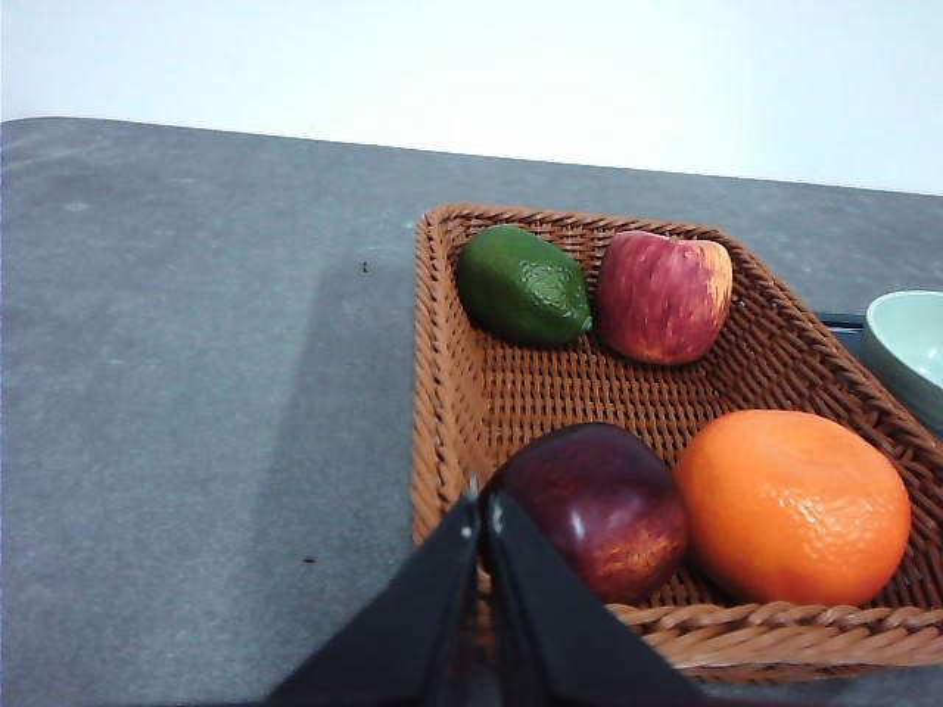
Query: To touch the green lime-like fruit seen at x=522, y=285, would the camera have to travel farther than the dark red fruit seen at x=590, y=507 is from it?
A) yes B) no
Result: A)
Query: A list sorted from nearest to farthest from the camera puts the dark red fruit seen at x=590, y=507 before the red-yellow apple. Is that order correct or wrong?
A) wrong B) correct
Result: B)
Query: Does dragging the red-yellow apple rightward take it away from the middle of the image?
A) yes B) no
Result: A)
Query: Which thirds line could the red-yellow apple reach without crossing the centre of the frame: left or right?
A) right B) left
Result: A)
